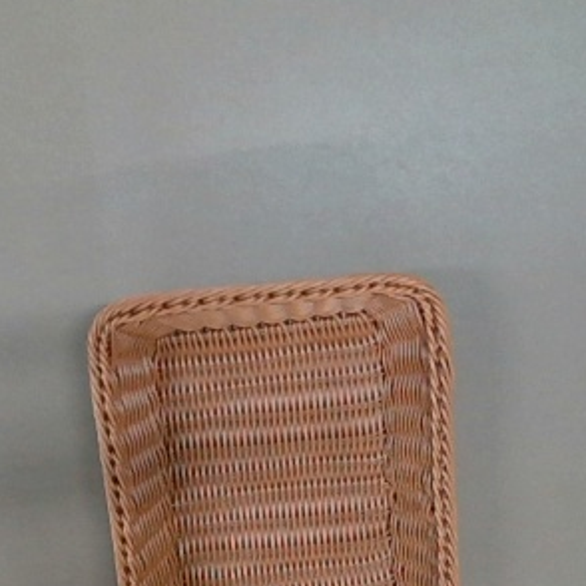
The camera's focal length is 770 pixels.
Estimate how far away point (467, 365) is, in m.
0.578
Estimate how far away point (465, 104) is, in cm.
54.2
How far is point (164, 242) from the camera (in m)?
0.558
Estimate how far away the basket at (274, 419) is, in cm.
54.1
